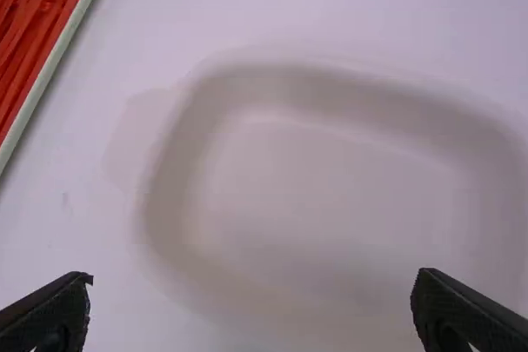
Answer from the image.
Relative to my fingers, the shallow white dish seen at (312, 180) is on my right.
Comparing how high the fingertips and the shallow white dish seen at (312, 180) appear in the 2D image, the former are lower.
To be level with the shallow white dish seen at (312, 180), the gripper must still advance 11 cm.
